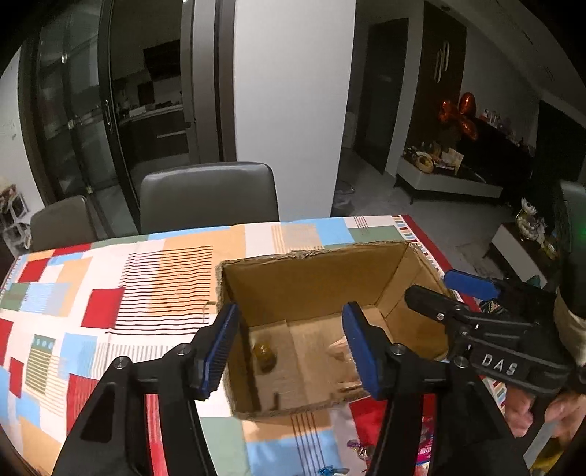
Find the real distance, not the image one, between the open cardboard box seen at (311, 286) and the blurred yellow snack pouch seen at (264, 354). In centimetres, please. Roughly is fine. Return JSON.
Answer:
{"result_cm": 11}
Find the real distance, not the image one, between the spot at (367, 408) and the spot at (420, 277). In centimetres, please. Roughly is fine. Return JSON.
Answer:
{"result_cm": 19}
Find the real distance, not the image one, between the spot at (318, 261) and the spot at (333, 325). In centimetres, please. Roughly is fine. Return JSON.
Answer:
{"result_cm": 14}
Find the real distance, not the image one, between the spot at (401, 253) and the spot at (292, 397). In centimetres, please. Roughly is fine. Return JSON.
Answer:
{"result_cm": 24}
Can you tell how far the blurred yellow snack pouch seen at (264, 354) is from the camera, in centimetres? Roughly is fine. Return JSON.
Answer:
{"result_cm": 26}
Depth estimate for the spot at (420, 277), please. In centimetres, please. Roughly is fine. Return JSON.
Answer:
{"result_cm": 25}
